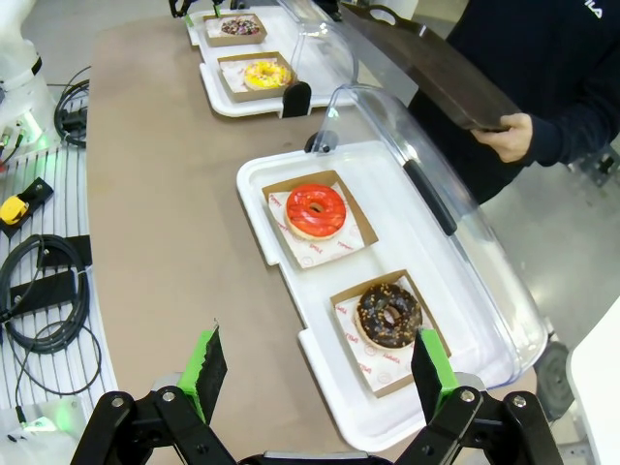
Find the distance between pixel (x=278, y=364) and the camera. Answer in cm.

42.3 cm.

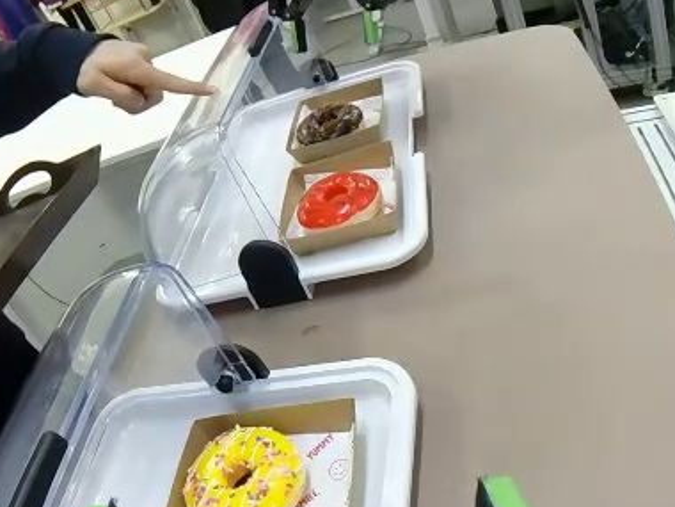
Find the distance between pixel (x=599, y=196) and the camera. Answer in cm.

60.9 cm.

